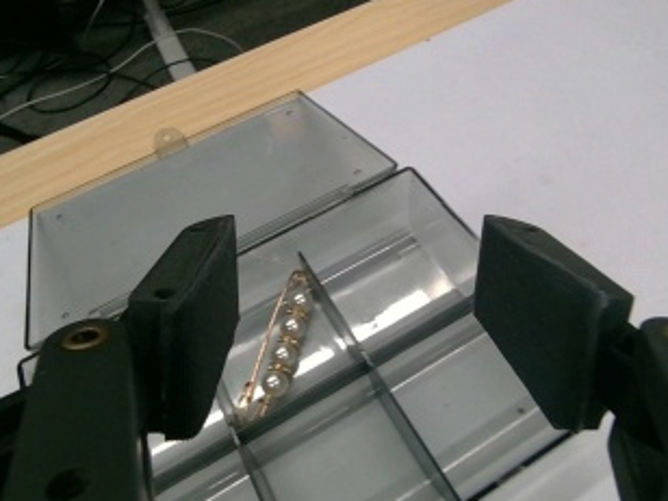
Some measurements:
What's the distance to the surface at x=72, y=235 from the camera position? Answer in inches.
10.3

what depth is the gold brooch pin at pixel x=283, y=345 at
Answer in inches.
8.4

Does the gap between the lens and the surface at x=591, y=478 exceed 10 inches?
No

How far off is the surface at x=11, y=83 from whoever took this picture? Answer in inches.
60.7

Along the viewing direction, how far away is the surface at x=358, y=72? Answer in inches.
12.8

